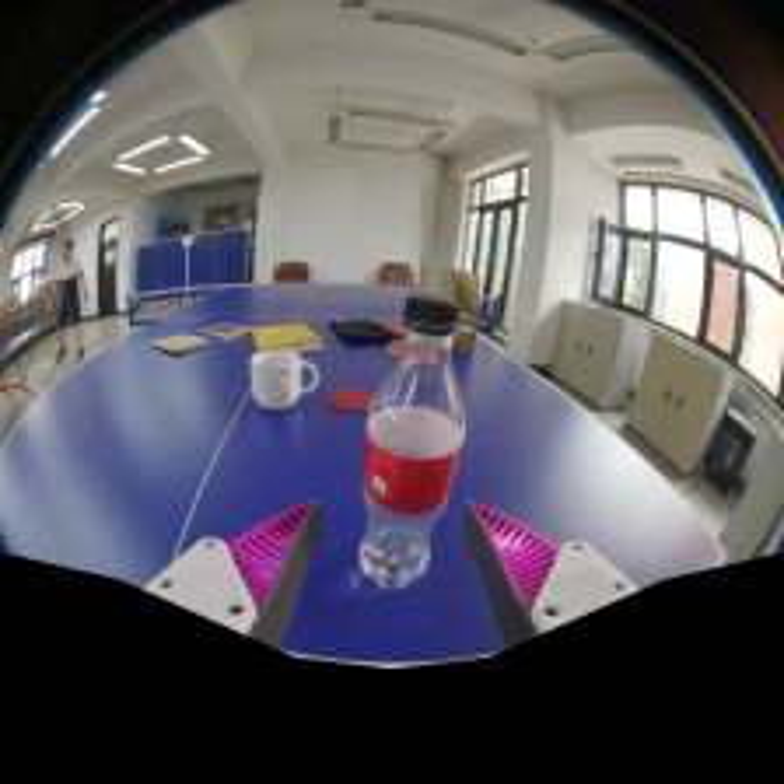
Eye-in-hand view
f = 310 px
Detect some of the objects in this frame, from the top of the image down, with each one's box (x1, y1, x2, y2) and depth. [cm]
- brown chair: [273, 262, 312, 284]; 543.7 cm
- brown chair: [378, 262, 413, 287]; 608.5 cm
- cardboard box: [441, 270, 483, 354]; 94.8 cm
- clear plastic bottle: [360, 294, 466, 588]; 17.2 cm
- beige metal cabinet: [550, 301, 648, 410]; 248.2 cm
- black pouch: [329, 318, 392, 343]; 102.6 cm
- yellow book: [252, 322, 322, 350]; 87.4 cm
- white mug: [252, 350, 318, 410]; 48.6 cm
- red round coaster: [329, 388, 371, 413]; 57.9 cm

